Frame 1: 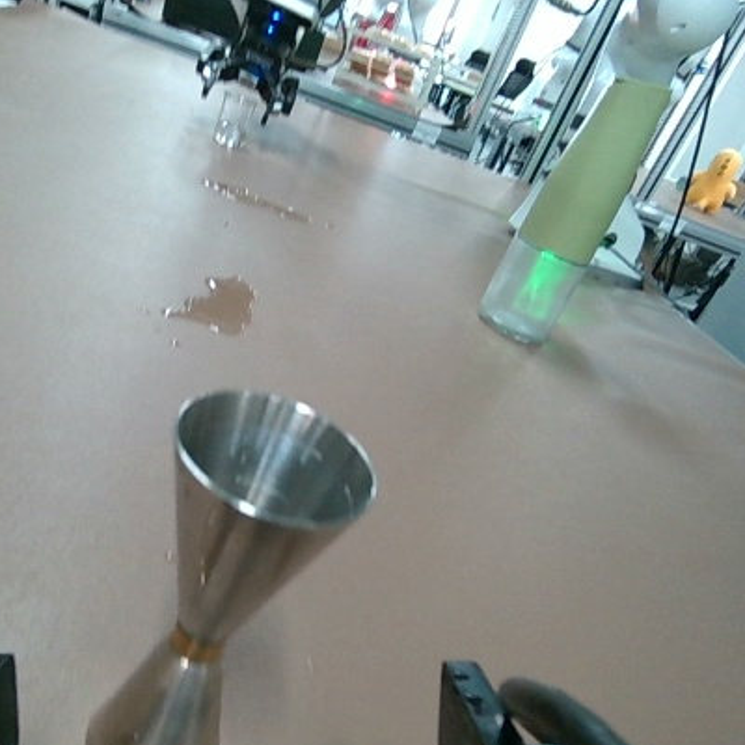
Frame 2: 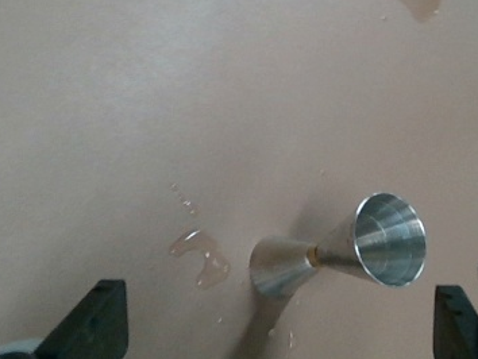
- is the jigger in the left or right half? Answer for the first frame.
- Left
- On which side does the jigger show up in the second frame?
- Right
